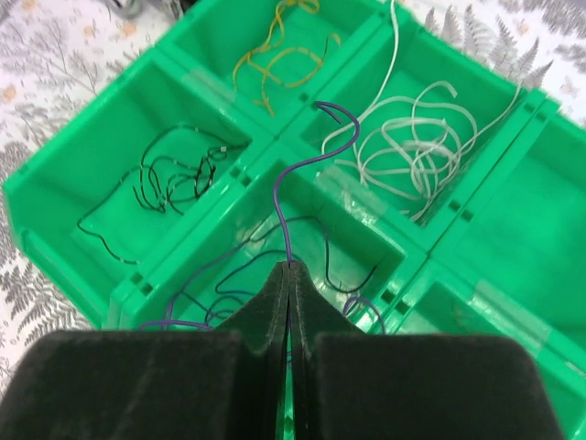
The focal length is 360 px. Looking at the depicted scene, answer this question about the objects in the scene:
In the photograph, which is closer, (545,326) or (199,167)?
(545,326)

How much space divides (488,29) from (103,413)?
431 mm

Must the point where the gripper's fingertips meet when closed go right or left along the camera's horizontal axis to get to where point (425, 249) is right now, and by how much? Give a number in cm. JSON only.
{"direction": "right", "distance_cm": 8.0}

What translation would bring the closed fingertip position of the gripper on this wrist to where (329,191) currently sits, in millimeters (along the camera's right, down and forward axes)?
(24, -40, 75)

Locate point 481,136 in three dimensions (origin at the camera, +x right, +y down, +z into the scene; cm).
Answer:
(15.6, -7.3, 29.6)

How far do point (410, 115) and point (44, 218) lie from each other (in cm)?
31.1

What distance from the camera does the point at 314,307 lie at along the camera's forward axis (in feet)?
0.31

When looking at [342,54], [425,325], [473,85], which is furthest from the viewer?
[473,85]

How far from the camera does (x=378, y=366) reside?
0.03 meters

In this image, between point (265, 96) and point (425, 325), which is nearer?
point (425, 325)

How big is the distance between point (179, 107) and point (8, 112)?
18.9cm

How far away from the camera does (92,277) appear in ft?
0.87

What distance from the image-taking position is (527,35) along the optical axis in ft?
1.13

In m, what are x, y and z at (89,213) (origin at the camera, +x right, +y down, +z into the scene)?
(-0.171, -0.009, 0.299)

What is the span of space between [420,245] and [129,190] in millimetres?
241

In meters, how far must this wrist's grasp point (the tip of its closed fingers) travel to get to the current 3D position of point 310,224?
0.15

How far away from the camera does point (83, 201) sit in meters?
0.29

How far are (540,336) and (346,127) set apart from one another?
19.5cm

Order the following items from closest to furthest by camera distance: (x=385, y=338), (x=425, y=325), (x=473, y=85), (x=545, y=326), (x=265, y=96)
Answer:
1. (x=385, y=338)
2. (x=545, y=326)
3. (x=425, y=325)
4. (x=473, y=85)
5. (x=265, y=96)

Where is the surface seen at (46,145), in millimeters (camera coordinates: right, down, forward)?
(-168, -53, 241)

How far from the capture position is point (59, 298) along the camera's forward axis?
0.29 m

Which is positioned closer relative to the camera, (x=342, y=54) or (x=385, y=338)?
(x=385, y=338)

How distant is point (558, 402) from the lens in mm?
204

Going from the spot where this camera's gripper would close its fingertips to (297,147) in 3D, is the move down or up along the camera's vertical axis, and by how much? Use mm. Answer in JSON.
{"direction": "up", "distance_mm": 69}

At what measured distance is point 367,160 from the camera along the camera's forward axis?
30.9 centimetres

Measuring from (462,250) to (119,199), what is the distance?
0.29m

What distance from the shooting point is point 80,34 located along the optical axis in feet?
1.19
